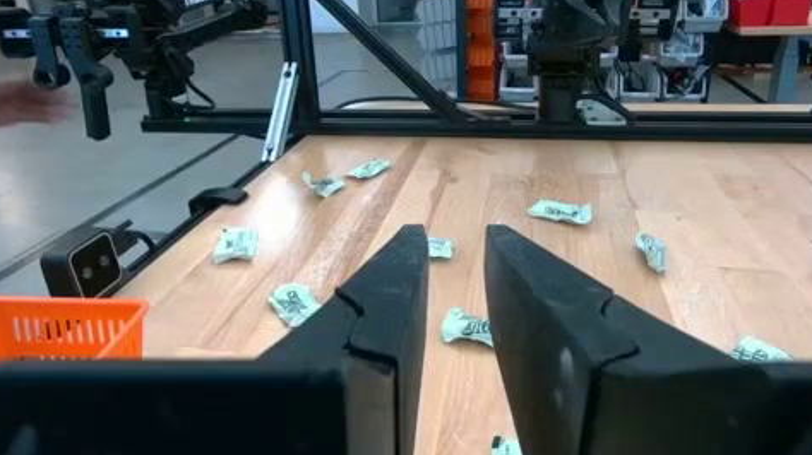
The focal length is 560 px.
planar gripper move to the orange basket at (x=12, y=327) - Left: 9.4 inches, down: 6.0 inches
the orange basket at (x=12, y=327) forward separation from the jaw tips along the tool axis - 6.7 inches
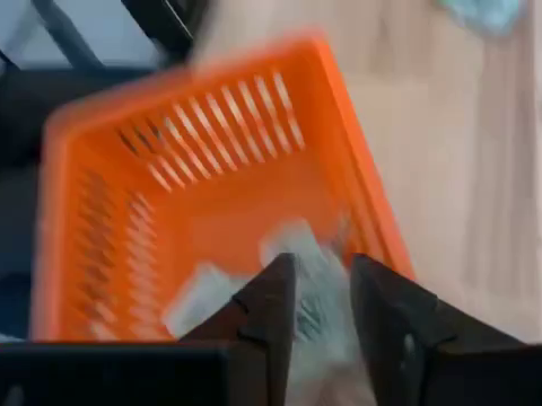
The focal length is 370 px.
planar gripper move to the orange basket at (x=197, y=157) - Left: 2.1 inches, up: 0.7 inches
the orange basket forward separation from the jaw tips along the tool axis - 2.8 inches
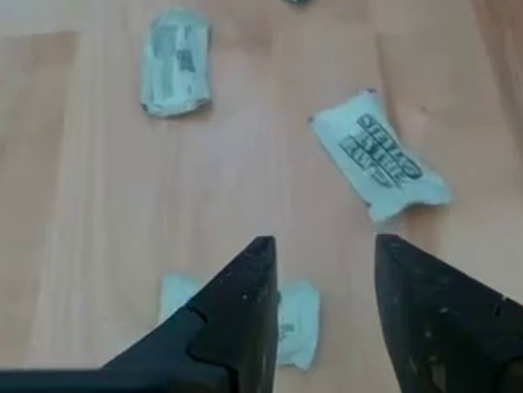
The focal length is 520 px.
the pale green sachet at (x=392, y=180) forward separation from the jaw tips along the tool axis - 3.4 inches
